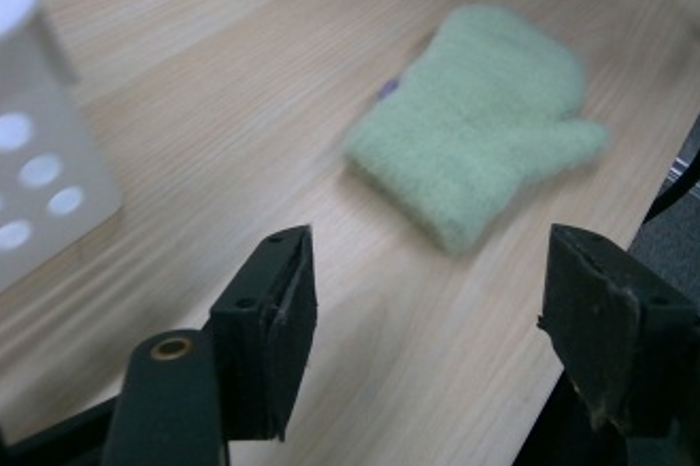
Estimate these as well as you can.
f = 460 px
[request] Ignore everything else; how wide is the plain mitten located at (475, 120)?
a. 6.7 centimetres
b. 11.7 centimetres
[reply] a
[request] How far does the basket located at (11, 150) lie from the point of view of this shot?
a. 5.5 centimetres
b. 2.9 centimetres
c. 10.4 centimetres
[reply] c
